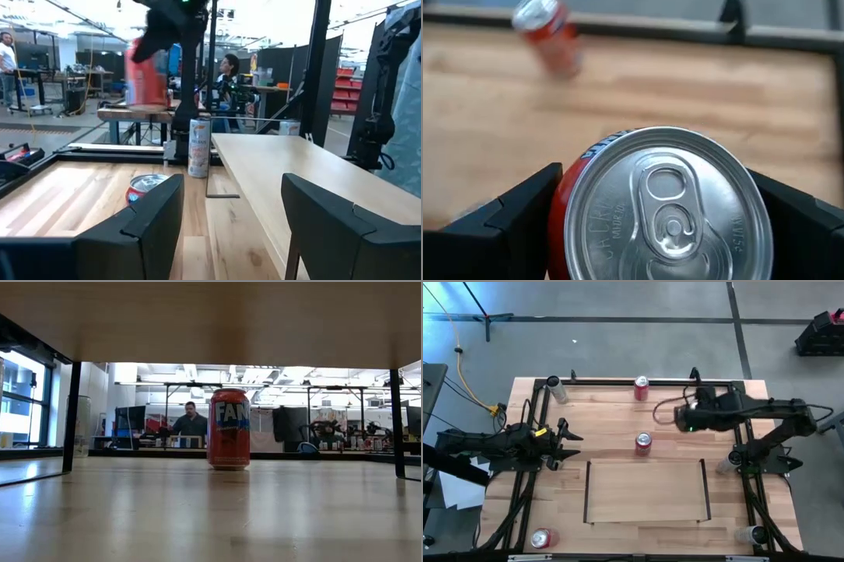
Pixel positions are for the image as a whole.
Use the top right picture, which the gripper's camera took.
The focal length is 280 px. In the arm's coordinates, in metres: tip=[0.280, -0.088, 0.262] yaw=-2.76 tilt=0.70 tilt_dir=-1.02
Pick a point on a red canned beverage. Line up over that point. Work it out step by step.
Red canned beverage: at (659, 203)
Spot straight below the gripper: (652, 174)
Gap right in the picture ≈ 0.003 m
Gap up in the picture ≈ -0.013 m
Picture right, in the arm's axes = (cos(yaw), sin(yaw)) = (cos(-2.76), sin(-2.76)) = (-0.928, -0.372)
Picture up, in the arm's axes = (-sin(yaw), cos(yaw)) = (0.372, -0.928)
Move = gap right * picture right + gap up * picture up = 0.003 * (-0.928, -0.372) + (-0.013) * (0.372, -0.928) = (-0.008, 0.011) m
New position = tip + move = (0.280, -0.088) + (-0.008, 0.011) = (0.272, -0.077) m
Length of the move = sqrt((-0.008)^2 + 0.011^2) = 0.014 m
Lined up already (within 0.02 m)? 0.014 < 0.02, so yes
